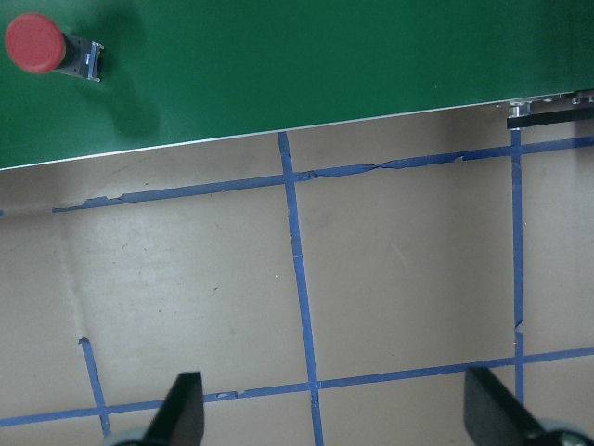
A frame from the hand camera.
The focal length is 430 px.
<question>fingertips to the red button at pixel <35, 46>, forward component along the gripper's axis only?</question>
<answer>Roughly 15.2 cm ahead of the tips.</answer>
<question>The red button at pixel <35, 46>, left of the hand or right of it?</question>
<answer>From what I can see, left.</answer>
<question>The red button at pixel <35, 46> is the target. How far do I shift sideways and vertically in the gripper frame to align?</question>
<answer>It's 19.3 cm to the left and 16.3 cm up.</answer>
